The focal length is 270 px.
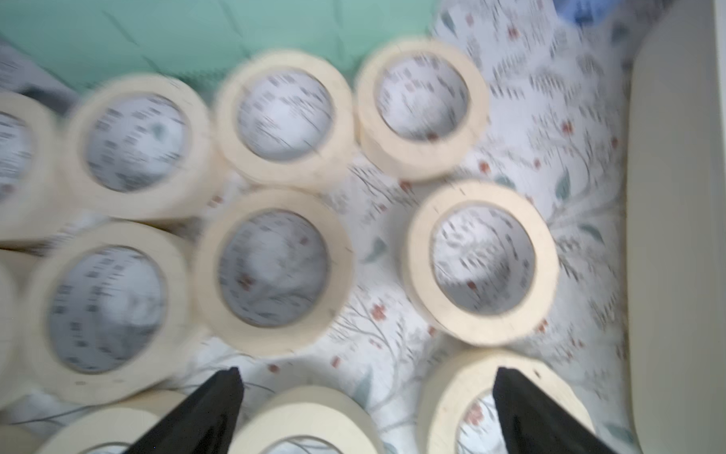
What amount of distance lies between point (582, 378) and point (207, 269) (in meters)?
0.302

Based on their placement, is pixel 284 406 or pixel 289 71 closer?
pixel 284 406

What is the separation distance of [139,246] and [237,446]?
0.477 ft

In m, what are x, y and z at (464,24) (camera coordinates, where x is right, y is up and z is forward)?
(0.109, 0.204, 0.291)

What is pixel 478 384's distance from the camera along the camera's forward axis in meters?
0.188

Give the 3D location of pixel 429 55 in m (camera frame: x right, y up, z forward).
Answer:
(0.059, 0.141, 0.238)

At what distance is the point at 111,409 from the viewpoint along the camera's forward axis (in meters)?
0.172

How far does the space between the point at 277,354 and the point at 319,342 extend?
0.043 metres

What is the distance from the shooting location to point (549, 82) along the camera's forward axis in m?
0.277

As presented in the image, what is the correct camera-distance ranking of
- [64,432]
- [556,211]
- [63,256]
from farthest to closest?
[556,211] > [63,256] > [64,432]

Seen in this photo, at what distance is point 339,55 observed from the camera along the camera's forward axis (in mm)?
248

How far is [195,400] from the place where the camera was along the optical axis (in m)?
0.077

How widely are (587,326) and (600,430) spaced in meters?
0.073

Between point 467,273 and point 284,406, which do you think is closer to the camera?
point 284,406

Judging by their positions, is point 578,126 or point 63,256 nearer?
point 63,256

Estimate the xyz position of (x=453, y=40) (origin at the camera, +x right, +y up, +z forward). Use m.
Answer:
(0.095, 0.184, 0.286)

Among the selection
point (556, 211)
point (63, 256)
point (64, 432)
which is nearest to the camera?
point (64, 432)

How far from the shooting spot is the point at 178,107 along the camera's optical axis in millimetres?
221

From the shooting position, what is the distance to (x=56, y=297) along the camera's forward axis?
18.8 cm

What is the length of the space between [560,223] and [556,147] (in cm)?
7.2

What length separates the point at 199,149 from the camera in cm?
21.2

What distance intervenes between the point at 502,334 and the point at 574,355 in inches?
3.37

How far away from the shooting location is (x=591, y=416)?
8.28 inches
